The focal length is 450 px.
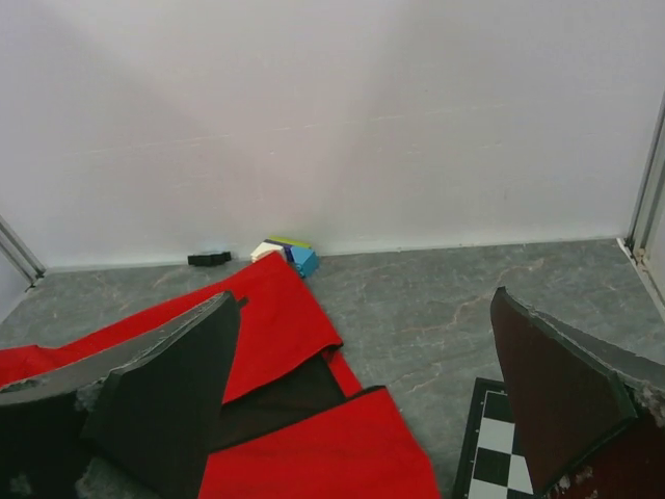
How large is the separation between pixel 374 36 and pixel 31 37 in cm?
50.6

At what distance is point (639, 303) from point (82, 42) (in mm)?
882

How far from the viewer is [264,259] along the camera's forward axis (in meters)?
0.803

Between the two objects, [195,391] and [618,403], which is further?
[195,391]

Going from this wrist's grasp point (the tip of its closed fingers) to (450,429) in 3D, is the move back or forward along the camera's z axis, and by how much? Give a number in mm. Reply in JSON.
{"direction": "forward", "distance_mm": 365}

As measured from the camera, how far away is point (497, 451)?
462 mm

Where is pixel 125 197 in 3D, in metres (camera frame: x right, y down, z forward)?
(-0.378, -0.097, 0.856)

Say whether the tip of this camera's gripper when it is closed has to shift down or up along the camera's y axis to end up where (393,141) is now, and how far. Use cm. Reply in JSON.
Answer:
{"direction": "up", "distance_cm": 18.4}

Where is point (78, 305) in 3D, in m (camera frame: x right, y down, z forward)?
(-0.466, 0.103, 0.863)

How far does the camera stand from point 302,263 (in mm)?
770

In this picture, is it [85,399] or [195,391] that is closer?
[85,399]

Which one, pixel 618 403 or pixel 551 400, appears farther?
pixel 551 400

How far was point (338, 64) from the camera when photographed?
0.635 meters

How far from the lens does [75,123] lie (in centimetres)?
77.5

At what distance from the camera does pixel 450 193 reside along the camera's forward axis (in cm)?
73.0

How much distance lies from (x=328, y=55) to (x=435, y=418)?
501 mm

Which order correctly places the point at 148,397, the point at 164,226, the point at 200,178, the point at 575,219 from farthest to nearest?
the point at 164,226
the point at 200,178
the point at 575,219
the point at 148,397

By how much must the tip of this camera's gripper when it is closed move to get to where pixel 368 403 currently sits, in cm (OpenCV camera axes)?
(3.5, 17.6, 41.0)

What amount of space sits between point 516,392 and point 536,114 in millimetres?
604

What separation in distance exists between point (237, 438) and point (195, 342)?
0.507 meters

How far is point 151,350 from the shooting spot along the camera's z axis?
9.8cm

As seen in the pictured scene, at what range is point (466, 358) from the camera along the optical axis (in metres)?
0.584

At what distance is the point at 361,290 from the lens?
28.73 inches

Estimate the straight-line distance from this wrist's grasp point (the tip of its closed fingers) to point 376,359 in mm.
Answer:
490

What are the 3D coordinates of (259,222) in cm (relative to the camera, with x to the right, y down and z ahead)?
(-13.2, -4.9, 83.9)

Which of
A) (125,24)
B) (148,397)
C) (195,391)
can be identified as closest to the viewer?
(148,397)
